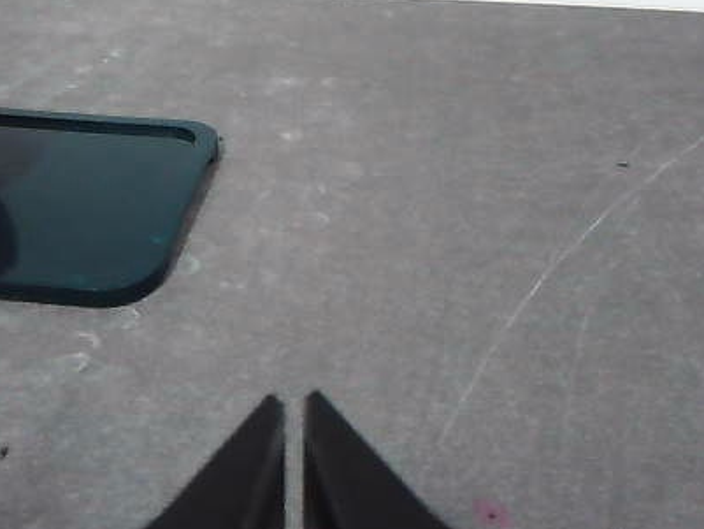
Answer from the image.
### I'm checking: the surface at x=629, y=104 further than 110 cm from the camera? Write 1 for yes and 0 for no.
0

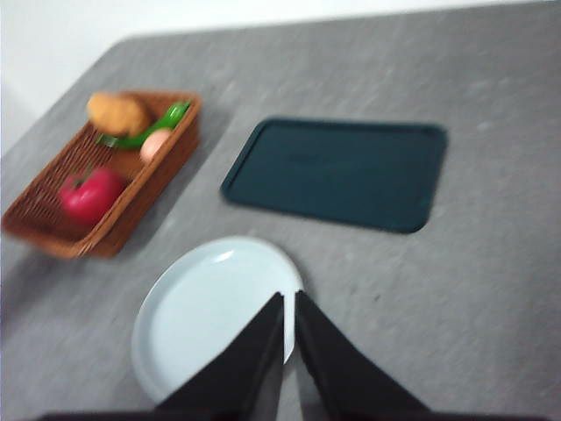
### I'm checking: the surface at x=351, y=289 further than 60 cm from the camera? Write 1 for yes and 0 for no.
0

